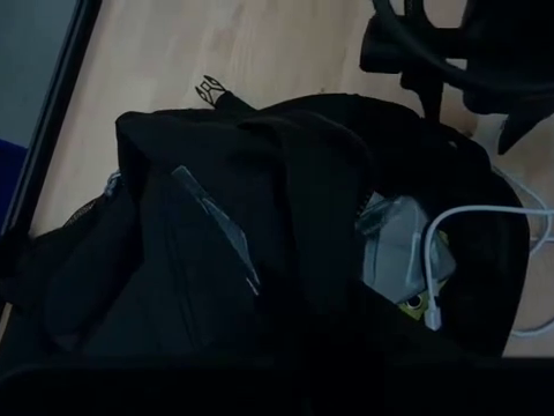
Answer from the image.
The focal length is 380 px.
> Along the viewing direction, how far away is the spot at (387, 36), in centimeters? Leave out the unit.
25.2
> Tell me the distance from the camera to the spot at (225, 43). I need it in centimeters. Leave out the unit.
43.5
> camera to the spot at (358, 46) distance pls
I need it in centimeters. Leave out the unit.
38.5
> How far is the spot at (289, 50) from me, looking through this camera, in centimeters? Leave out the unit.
40.8
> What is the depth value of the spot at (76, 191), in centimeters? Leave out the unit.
45.6
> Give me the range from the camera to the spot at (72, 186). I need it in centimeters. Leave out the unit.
46.0
